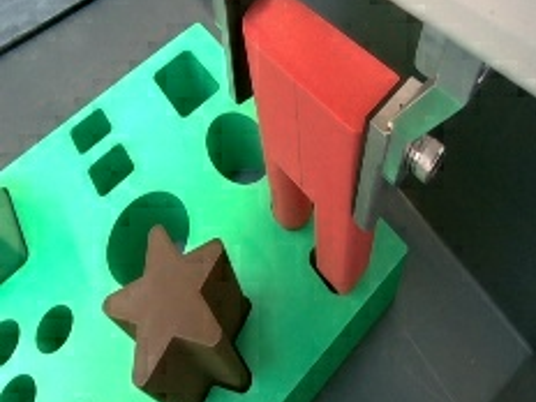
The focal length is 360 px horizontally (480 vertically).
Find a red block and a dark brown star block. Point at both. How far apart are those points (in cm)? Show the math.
Red block: pixel (317, 91), depth ~ 11.6 cm
Dark brown star block: pixel (185, 315), depth ~ 14.8 cm
Gap in the image plane ~ 8.0 cm
Depth gap = 14.8 - 11.6 = 3.2 cm
Straight-line distance = sqrt(gap in the image plane**2 + depth gap**2) = sqrt(8.0**2 + 3.2**2) = 8.6 cm
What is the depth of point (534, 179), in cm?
19.1
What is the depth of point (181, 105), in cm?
31.9
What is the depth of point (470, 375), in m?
0.217
